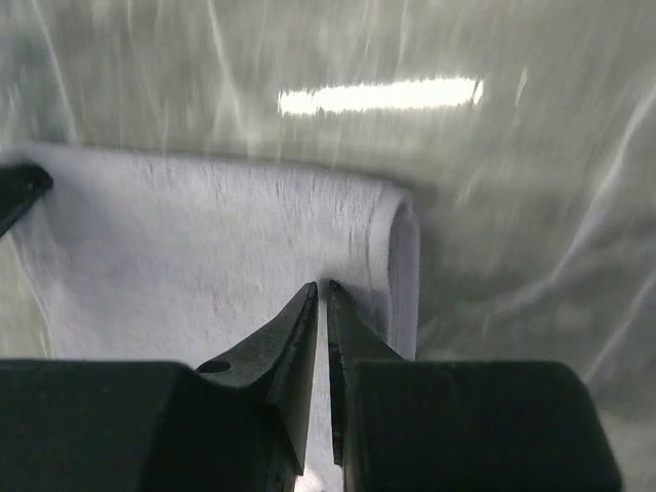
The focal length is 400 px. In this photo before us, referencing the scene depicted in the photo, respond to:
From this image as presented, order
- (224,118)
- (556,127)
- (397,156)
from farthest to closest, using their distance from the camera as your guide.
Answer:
(224,118) → (397,156) → (556,127)

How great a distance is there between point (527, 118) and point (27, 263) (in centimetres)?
29.9

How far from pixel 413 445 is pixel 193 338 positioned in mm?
204

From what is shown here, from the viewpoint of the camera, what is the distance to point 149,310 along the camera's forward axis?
225 mm

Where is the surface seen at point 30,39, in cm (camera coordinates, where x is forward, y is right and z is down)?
(20.3, -15.5, -10.4)

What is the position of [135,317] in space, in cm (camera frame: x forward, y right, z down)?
(23.3, -11.7, 4.3)

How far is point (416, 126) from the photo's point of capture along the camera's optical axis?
0.122 metres

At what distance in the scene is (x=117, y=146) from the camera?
0.637ft

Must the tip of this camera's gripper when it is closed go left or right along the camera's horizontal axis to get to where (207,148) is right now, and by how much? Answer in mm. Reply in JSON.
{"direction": "left", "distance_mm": 48}

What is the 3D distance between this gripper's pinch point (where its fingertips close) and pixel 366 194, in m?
0.042

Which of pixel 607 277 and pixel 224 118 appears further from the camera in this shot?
pixel 224 118

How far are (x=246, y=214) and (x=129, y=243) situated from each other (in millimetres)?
87

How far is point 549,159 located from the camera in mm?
107

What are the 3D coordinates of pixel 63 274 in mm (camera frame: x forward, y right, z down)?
(251, -172, 19)

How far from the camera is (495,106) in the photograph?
11.0 cm

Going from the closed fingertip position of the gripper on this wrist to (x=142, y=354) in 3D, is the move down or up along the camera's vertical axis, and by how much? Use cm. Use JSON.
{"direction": "down", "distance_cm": 4.8}

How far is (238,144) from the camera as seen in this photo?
157mm

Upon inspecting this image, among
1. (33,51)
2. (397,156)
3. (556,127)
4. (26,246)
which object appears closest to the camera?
(556,127)

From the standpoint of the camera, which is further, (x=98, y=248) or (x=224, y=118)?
(x=98, y=248)

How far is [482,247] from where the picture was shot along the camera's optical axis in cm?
12.3

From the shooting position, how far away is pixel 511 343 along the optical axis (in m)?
0.128

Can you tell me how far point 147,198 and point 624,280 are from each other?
0.190 metres

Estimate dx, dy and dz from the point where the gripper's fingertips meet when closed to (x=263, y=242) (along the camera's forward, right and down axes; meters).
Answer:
(0.015, -0.024, -0.019)

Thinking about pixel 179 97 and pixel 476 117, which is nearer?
pixel 476 117

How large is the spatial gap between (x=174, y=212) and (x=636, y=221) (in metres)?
0.173

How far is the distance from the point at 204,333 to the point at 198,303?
0.017m

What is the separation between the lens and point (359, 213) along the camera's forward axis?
0.135 metres
